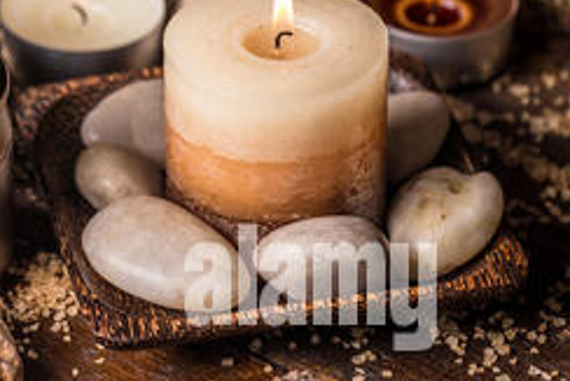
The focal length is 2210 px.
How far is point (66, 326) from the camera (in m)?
0.480
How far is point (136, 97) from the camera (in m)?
0.500
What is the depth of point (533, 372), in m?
0.474
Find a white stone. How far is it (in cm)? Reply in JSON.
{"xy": [164, 255], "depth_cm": 45.7}
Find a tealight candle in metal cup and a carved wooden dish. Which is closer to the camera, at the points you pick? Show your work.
Tealight candle in metal cup: pixel (80, 22), depth ≈ 54.7 cm
Carved wooden dish: pixel (160, 323), depth ≈ 45.0 cm
Comparison: 45.0 < 54.7
Closer: carved wooden dish
